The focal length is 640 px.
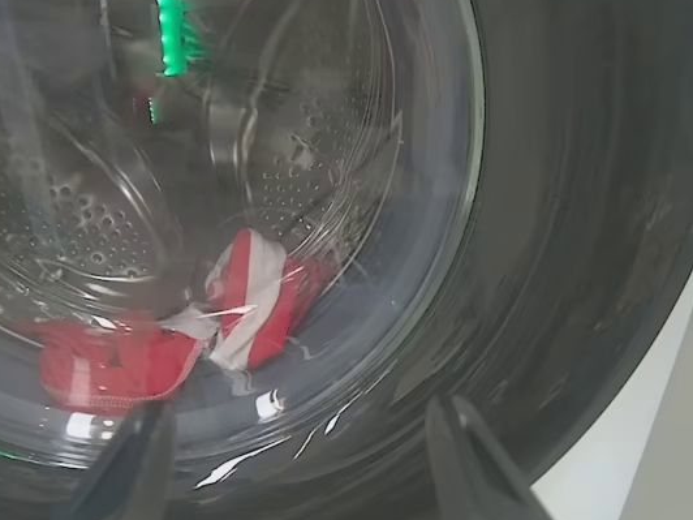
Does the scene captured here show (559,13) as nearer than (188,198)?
Yes

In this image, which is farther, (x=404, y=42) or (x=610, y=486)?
(x=610, y=486)

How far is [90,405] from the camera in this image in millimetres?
338

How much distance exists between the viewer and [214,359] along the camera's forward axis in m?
0.381

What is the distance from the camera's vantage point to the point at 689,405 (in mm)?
954

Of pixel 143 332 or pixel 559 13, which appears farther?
pixel 143 332

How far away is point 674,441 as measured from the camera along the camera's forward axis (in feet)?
2.863

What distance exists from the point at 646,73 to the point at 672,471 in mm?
719

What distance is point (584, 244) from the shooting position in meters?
0.288

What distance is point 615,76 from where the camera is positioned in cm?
26.4

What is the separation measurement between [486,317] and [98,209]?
227 mm

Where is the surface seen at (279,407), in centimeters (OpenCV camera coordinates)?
(-3.7, 8.4, 34.9)

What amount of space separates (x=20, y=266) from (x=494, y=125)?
0.892 ft

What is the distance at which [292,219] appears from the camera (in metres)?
0.388

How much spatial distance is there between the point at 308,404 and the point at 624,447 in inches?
8.40

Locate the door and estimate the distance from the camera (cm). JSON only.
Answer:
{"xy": [601, 183], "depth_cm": 27.9}

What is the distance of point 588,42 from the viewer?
26.1cm

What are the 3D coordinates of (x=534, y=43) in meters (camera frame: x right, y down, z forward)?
(0.072, -0.082, 0.264)
